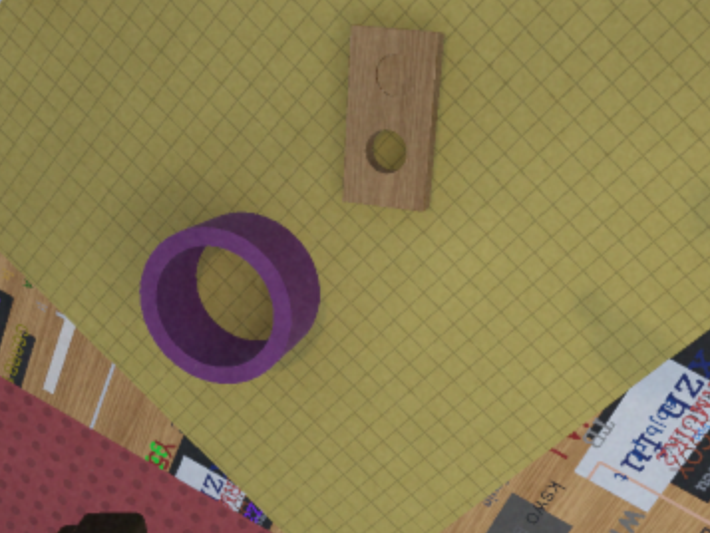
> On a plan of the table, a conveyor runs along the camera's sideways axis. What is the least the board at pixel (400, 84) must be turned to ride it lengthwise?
about 87°
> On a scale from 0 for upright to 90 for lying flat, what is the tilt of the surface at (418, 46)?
about 89°
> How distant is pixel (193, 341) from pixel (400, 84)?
about 20.5 centimetres
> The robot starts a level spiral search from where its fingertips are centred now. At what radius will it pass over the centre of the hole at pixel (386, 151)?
about 10.2 centimetres
